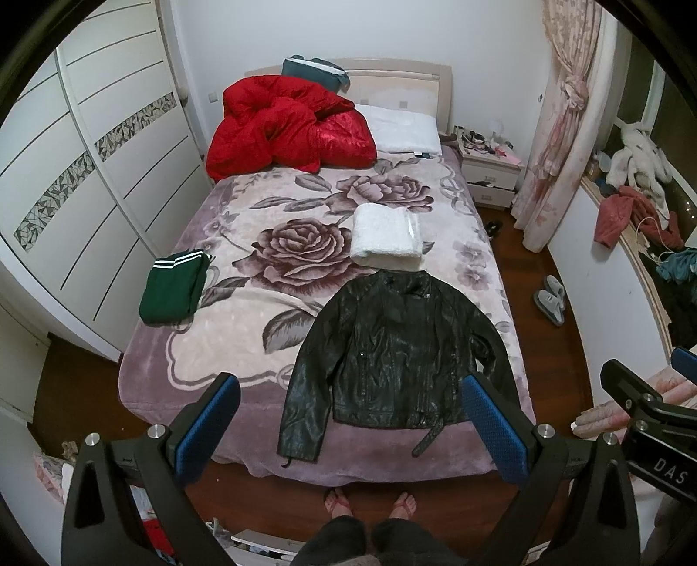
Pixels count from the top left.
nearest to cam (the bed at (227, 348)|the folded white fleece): The bed
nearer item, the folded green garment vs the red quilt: The folded green garment
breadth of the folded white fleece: 24.5 cm
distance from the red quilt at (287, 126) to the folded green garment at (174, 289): 97.5 cm
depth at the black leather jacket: 73.6 cm
